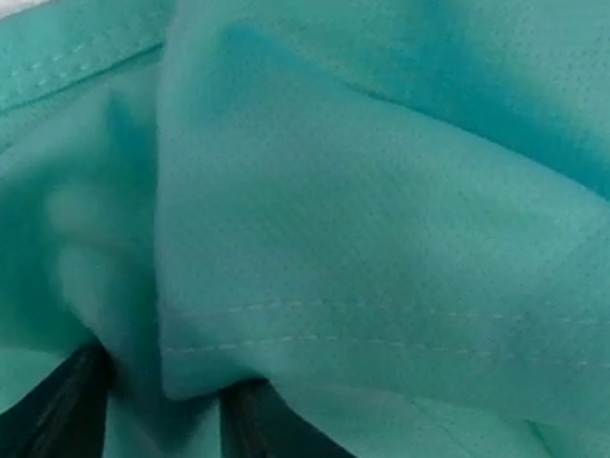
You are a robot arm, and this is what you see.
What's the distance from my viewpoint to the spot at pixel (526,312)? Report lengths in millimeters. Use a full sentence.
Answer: From where the picture was taken, the spot at pixel (526,312) is about 133mm away.
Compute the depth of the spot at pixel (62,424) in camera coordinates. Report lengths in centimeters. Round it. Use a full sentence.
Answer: Along the camera's viewing axis, the spot at pixel (62,424) is 10cm out.
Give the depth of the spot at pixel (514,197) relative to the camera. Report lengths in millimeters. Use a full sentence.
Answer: From where the picture was taken, the spot at pixel (514,197) is about 130mm away.
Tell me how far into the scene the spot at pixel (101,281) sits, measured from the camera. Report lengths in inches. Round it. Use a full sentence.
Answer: The spot at pixel (101,281) appears at a camera distance of 5in.
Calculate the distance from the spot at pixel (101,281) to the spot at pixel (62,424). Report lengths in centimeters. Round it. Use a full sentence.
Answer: The spot at pixel (62,424) lies at a distance from the spot at pixel (101,281) of about 4cm.
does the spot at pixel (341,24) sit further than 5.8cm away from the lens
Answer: yes
